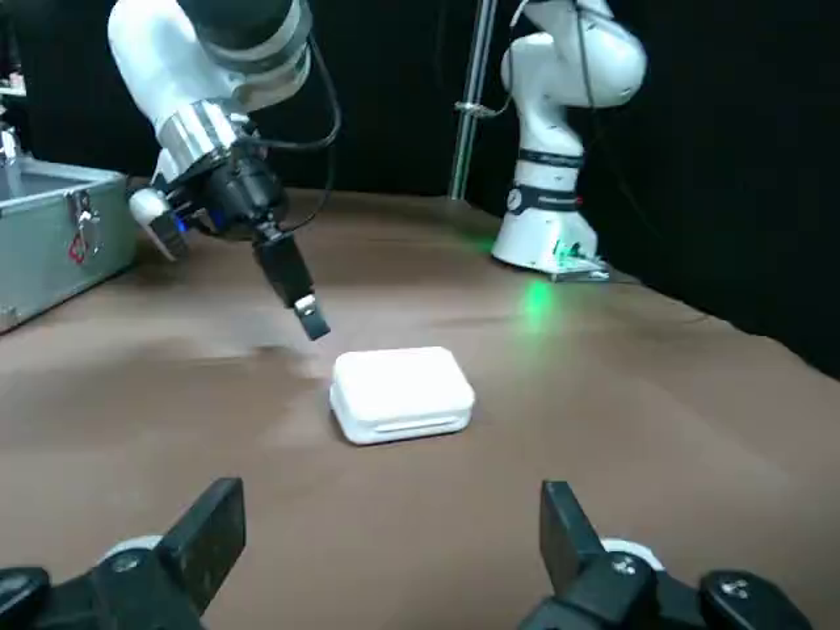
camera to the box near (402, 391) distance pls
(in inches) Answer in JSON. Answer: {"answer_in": 16}
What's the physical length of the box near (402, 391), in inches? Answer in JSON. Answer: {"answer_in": 5}
